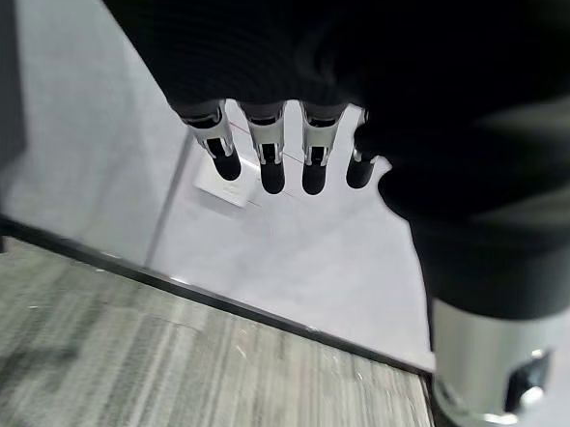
between the surface at (x=269, y=196) and the surface at (x=261, y=40) which is further from camera
=> the surface at (x=269, y=196)
For my depth test, please say which of the surface at (x=275, y=265) and the surface at (x=246, y=321) is the farther object.
=> the surface at (x=246, y=321)
Compare the depth of the surface at (x=224, y=267) and the surface at (x=269, y=66); which is closer to the camera?
=> the surface at (x=269, y=66)
what depth is the surface at (x=489, y=332) at
=> 6.2 centimetres
